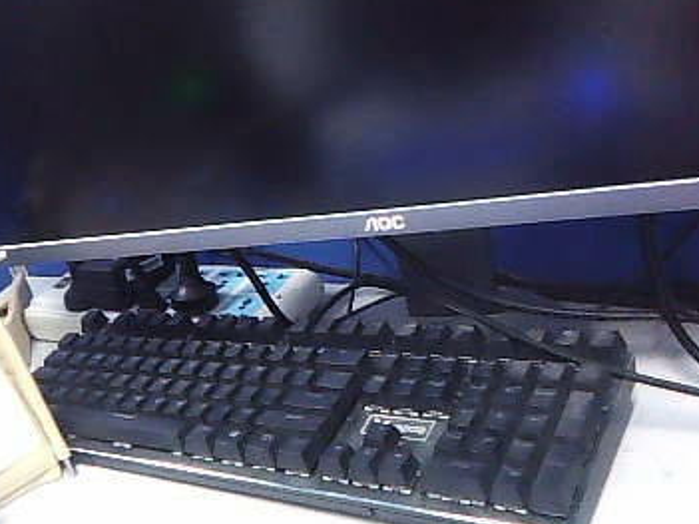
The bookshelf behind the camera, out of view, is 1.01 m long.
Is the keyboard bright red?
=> Black
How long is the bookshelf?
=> The bookshelf is 1.01 m long.
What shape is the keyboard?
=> The keyboard is a long rectangle.
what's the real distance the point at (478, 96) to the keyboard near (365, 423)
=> About 0.194 m
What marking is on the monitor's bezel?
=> A pale AOC logo
